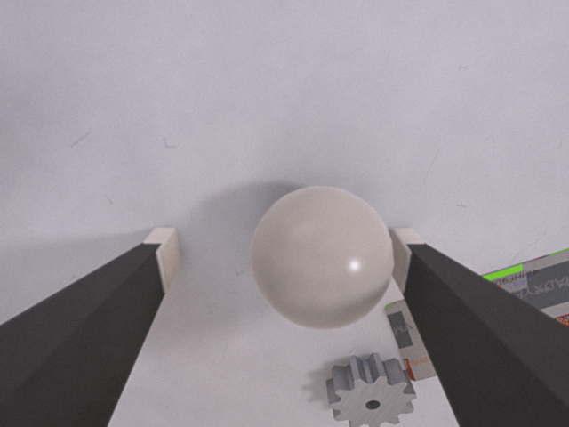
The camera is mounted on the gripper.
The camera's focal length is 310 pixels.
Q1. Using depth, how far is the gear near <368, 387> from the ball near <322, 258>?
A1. 9.7 cm

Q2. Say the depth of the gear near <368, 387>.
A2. 13.7 cm

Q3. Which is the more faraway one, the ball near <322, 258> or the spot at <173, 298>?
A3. the spot at <173, 298>

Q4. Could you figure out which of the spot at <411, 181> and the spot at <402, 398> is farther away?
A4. the spot at <402, 398>

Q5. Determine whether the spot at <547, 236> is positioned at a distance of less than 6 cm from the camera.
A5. no

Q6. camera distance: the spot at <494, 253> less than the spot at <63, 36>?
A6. no

